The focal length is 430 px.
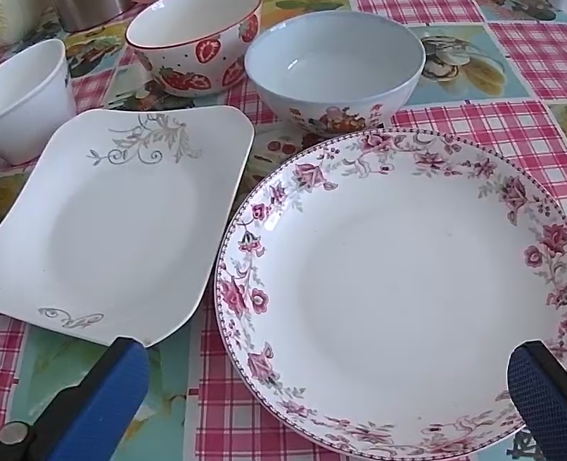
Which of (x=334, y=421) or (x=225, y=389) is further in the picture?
(x=225, y=389)

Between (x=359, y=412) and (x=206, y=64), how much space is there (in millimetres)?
250

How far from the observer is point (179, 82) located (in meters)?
0.310

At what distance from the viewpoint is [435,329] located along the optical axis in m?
0.194

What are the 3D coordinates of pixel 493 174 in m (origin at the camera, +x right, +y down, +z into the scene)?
(0.117, -0.031, 0.219)

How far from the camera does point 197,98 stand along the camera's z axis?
33.6cm

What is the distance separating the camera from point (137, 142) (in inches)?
11.60

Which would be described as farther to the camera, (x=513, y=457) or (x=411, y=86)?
(x=411, y=86)

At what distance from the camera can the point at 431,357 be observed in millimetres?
186

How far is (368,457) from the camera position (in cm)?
14.3

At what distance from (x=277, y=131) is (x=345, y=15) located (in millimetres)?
100

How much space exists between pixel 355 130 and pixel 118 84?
9.80 inches

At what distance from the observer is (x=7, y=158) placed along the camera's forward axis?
32.1cm

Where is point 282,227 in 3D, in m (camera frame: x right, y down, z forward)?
(-0.001, -0.001, 0.233)

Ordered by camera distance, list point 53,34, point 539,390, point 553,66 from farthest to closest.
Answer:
point 53,34
point 553,66
point 539,390

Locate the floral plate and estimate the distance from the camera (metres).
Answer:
(402,289), 0.209 metres

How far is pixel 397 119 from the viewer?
28.6 cm

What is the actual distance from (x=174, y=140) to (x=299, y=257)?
0.415ft
